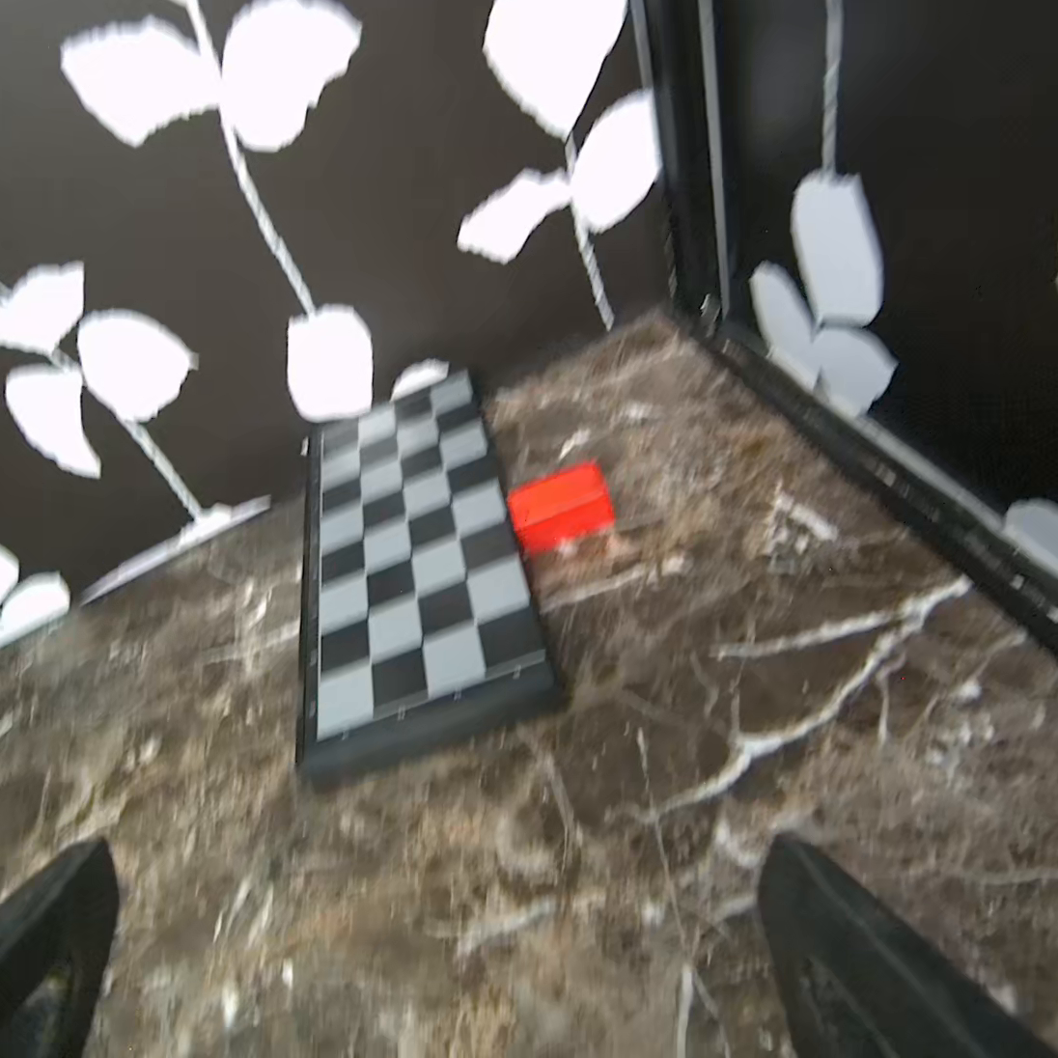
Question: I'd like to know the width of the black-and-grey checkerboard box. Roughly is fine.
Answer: Close to 14 centimetres.

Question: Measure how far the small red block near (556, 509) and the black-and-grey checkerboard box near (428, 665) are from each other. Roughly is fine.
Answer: Somewhere around 12 centimetres.

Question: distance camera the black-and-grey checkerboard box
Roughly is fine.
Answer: The black-and-grey checkerboard box sits about 35 centimetres away.

